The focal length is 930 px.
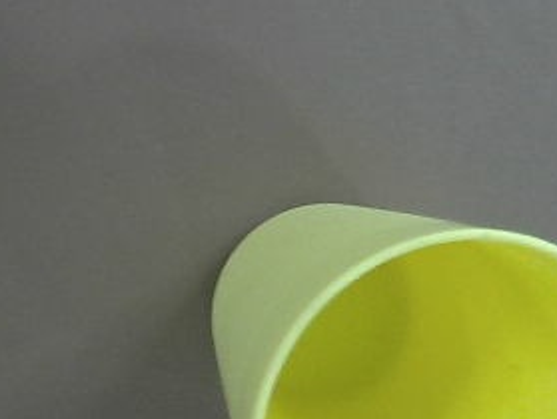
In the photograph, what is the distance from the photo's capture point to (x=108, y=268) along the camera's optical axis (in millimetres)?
240

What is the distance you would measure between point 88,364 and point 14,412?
22mm

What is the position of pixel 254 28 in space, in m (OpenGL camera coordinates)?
(-0.006, 0.047, -0.241)

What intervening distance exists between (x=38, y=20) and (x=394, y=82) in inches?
3.75

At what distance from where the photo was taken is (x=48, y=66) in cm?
22.8

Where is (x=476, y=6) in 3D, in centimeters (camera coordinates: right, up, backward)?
(5.2, 5.4, -25.5)

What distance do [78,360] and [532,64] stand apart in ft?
0.47

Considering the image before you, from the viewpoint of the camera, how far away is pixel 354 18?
247mm

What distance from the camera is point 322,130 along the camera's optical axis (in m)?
0.25

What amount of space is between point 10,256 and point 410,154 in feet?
0.36

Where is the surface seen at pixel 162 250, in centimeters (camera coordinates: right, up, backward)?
(-3.0, -1.1, -24.4)

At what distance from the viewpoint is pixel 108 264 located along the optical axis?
24.0 cm

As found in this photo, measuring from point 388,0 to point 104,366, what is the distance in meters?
0.12

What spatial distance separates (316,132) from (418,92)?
1.16 inches

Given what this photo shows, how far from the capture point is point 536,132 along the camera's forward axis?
0.26m

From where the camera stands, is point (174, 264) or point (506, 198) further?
point (506, 198)

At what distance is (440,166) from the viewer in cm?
25.9

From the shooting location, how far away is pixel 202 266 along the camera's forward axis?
0.812ft

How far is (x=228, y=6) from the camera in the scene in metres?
0.24
